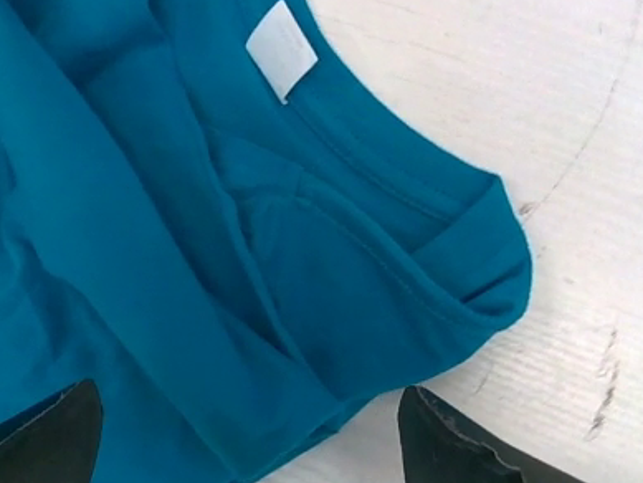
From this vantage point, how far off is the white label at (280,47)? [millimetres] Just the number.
224

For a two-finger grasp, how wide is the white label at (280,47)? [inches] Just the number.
0.7

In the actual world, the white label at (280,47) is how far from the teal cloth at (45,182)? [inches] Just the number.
3.9

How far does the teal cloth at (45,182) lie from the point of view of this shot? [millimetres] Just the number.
179

